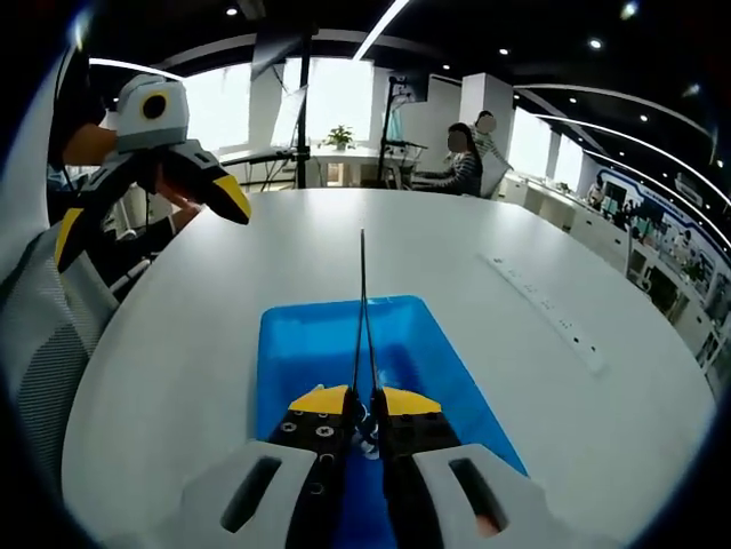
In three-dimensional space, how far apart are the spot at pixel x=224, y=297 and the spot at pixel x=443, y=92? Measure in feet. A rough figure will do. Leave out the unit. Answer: 16
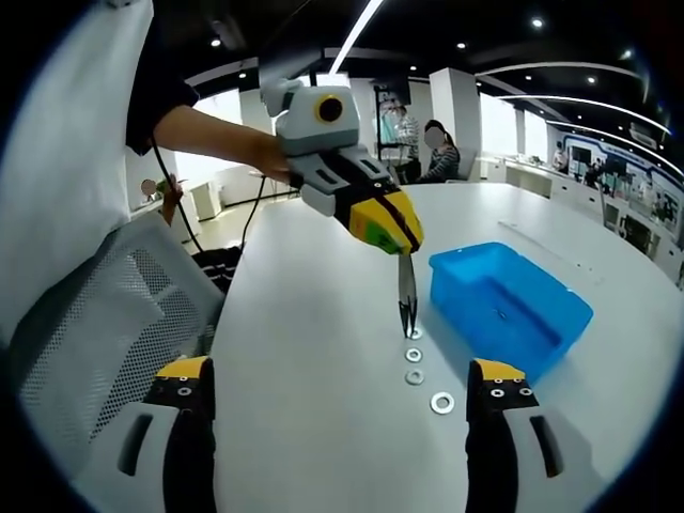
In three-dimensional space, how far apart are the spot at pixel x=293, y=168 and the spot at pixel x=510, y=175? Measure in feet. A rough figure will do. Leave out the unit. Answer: 11
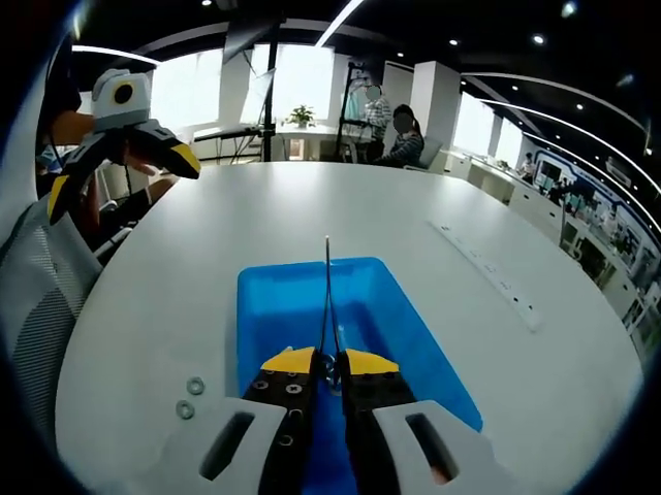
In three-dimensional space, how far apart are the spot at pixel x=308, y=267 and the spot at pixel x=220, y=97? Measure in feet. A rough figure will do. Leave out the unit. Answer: 15
